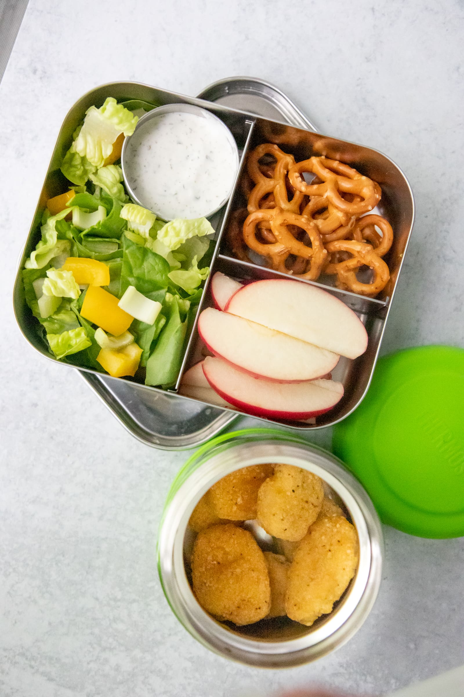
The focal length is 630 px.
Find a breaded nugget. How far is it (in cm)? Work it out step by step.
Pixel: (321, 569)
Endpoints: (299, 622), (342, 517)
Size in the image = √((342 − 299)² + (622 − 517)²) = 113 px
True size ≈ 4.7 cm
Depth = focal length × true size / size in the image = 630 × 4.7 / 113 = 26.2 cm
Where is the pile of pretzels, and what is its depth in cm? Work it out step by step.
Pixel: (311, 219)
Endpoints: (242, 182), (388, 268)
Size in the image = √((388 − 242)² + (268 − 182)²) = 169 px
True size ≈ 7.7 cm
Depth = focal length × true size / size in the image = 630 × 7.7 / 169 = 28.7 cm
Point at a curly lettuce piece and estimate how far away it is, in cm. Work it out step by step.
Pixel: (97, 138)
Endpoints: (67, 178), (121, 104)
Size in the image = √((121 − 67)² + (178 − 104)²) = 92 px
True size ≈ 4.0 cm
Depth = focal length × true size / size in the image = 630 × 4.0 / 92 = 27.4 cm
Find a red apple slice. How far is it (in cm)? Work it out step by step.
Pixel: (262, 348)
Endpoints: (198, 326), (329, 372)
Size in the image = √((329 − 198)² + (372 − 326)²) = 139 px
True size ≈ 6.1 cm
Depth = focal length × true size / size in the image = 630 × 6.1 / 139 = 27.6 cm
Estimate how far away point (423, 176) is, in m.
0.319
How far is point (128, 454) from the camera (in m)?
0.308
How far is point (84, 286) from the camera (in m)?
0.283
